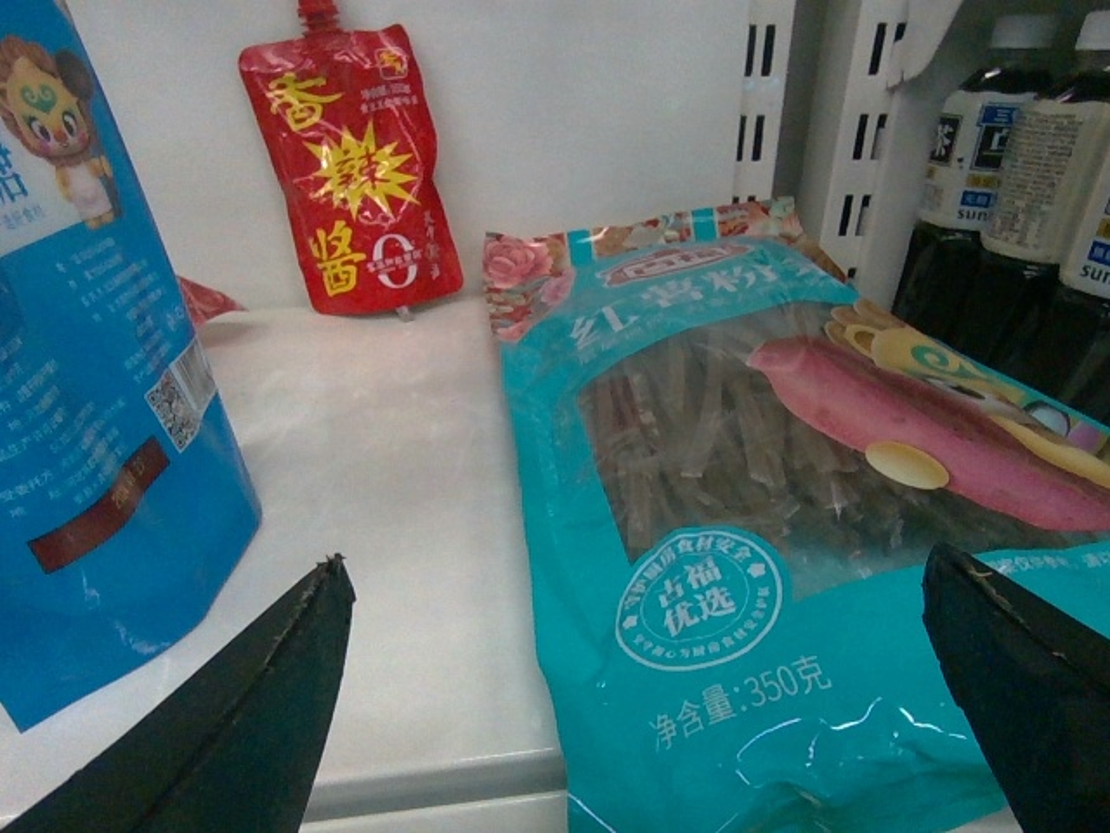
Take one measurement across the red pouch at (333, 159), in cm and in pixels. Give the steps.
Real size ≈ 9.2 cm
Edges: (278, 177), (433, 129)
Apparent size = √((433 - 278)² + (177 - 129)²) = 162 px
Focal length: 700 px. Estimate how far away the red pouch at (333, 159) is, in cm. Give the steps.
Distance from the camera = focal length · real size / apparent size = 700 · 9.2 / 162 = 39.8 cm
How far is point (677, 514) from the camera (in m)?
0.202
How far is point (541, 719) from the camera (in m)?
0.180
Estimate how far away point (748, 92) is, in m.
0.425
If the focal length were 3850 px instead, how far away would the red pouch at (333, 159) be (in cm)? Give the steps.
Distance from the camera = focal length · real size / apparent size = 3850 · 9.2 / 162 = 218.6 cm
